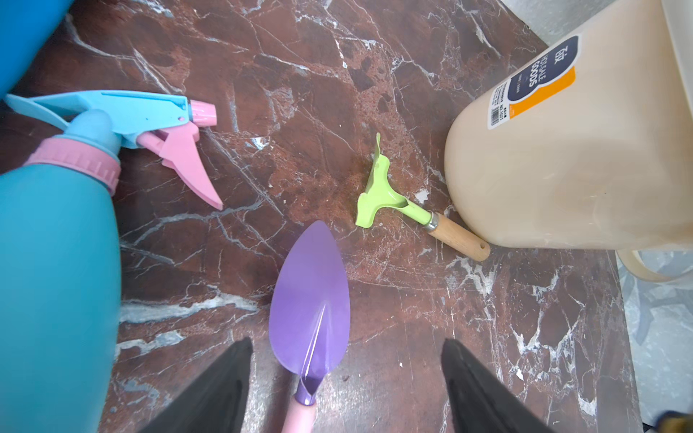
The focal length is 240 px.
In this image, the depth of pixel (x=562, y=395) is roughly 34.2 cm.
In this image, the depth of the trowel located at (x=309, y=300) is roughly 16.6 cm.
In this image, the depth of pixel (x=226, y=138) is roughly 17.9 cm.
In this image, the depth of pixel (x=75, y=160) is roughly 11.4 cm.
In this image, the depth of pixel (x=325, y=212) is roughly 20.9 cm.
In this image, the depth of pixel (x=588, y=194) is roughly 17.1 cm.
